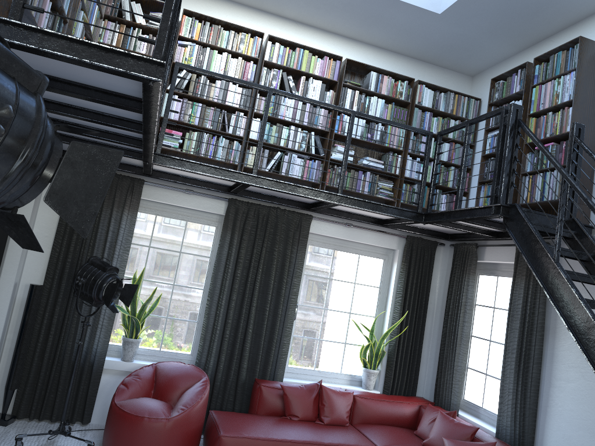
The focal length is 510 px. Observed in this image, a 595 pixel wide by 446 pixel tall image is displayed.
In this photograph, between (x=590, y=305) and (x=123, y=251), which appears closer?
(x=590, y=305)

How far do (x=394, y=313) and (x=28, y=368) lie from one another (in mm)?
3753

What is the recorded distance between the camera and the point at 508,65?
5.81 metres

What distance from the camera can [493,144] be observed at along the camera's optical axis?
17.5 ft

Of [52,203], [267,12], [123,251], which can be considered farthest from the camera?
[267,12]

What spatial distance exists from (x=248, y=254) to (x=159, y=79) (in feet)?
11.0

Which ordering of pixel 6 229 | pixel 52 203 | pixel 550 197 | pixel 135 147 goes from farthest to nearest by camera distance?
pixel 550 197 > pixel 135 147 > pixel 6 229 > pixel 52 203

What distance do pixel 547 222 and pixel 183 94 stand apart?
11.6 feet

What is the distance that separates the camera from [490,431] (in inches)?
190

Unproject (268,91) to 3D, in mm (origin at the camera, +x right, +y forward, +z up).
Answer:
(-269, 4712, 1016)

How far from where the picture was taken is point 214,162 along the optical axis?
5314 mm

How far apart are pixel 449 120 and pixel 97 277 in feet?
13.6

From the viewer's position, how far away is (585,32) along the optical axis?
4789mm

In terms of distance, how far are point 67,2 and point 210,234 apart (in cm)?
288

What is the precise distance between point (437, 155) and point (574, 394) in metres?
2.37

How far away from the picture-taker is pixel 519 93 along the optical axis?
5.09 m

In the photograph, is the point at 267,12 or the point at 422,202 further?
the point at 267,12

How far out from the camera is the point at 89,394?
15.7 feet

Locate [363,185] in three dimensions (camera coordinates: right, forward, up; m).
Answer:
(0.72, 5.64, 0.18)

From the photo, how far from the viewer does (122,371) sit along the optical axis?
5.02 metres

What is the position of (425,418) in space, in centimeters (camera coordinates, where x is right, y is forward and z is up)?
(125, 505, -212)

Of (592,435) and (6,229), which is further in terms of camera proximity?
(592,435)

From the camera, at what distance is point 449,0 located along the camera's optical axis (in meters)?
5.04
